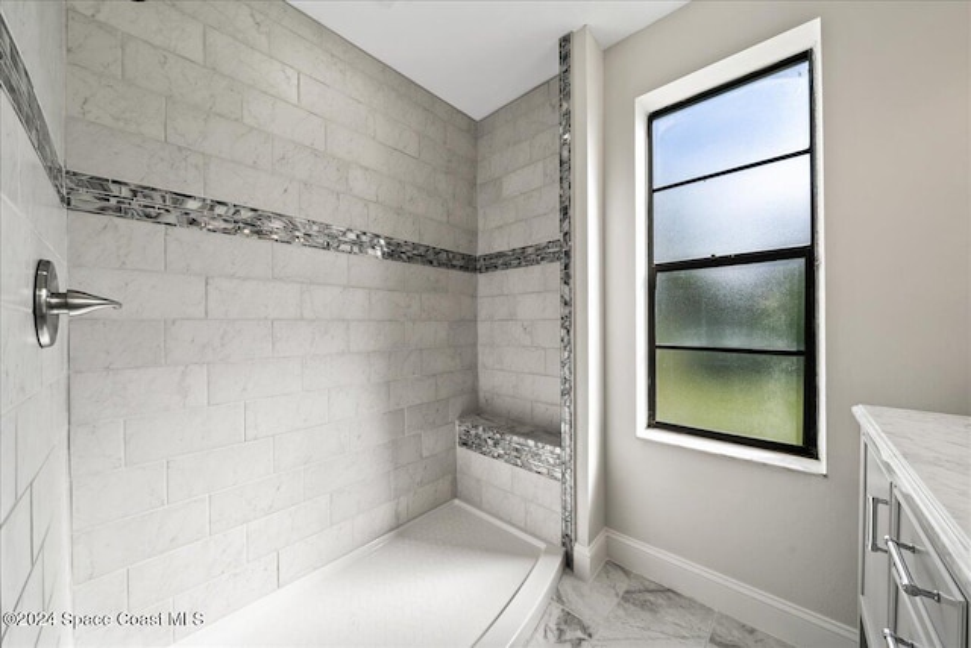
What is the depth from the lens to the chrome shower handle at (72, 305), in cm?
67.3
